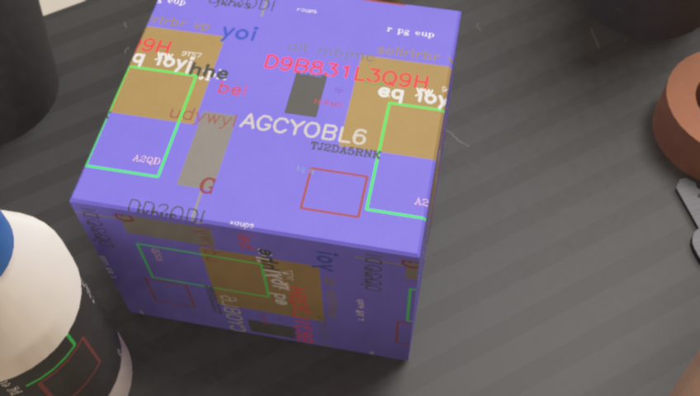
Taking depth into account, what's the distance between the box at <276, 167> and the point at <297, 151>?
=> roughly 0.8 cm
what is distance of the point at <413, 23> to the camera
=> roughly 26.9 cm
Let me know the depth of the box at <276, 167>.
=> roughly 24.0 cm
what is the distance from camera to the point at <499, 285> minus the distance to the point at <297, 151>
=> roughly 5.8 cm
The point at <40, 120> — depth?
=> roughly 34.4 cm
